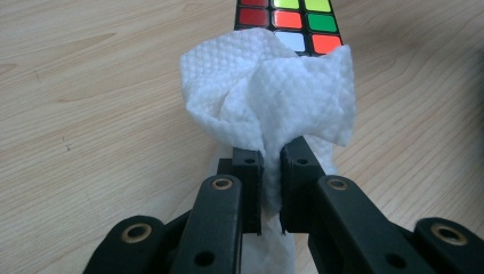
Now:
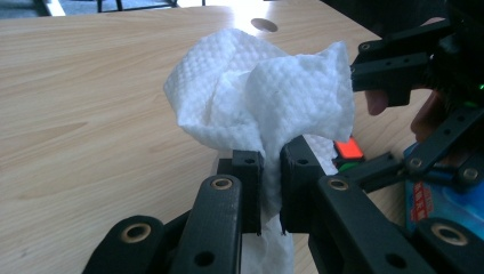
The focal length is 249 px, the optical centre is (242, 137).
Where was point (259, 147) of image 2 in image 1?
moved
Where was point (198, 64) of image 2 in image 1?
moved
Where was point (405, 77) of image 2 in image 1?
out of view
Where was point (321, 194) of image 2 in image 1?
on the gripper
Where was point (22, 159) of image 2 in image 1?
[57, 68]
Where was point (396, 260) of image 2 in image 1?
on the gripper
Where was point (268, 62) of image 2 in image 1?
moved
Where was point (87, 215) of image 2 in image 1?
[124, 115]
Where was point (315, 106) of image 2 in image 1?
moved
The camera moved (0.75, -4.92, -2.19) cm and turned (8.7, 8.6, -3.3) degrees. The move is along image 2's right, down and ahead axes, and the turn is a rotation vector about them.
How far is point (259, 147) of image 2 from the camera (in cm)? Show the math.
Match in image 1: it moved, so can't triangulate
Depth ≈ 8.6 cm
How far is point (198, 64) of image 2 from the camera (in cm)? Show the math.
Match in image 1: it moved, so can't triangulate
Depth ≈ 9.8 cm
